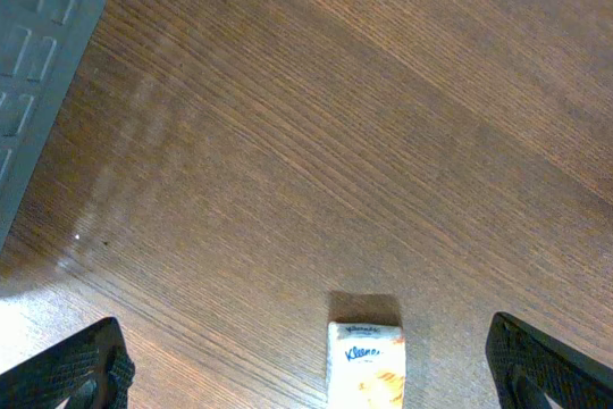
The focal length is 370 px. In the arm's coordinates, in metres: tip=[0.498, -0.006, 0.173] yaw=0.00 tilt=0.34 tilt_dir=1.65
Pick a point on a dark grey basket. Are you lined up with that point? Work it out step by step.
Dark grey basket: at (16, 40)
Where the gripper would land: (313, 221)
Gap right in the image ≈ -0.159 m
Gap up in the image ≈ 0.108 m
Image right, in the arm's axes = (cos(yaw), sin(yaw)) = (cos(0.00), sin(0.00)) = (1.000, 0.000)
Image up, in the arm's axes = (-sin(yaw), cos(yaw)) = (0.000, 1.000)
Move = gap right × image right + gap up × image up = -0.159 × (1.000, 0.000) + 0.108 × (0.000, 1.000) = (-0.159, 0.108) m
Target = tip + move = (0.498, -0.006) + (-0.159, 0.108) = (0.339, 0.102) m
Length of the move = √((-0.159)² + 0.108²) = 0.192 m
Lined up (within 0.02 m)? 0.192 ≥ 0.02, so no
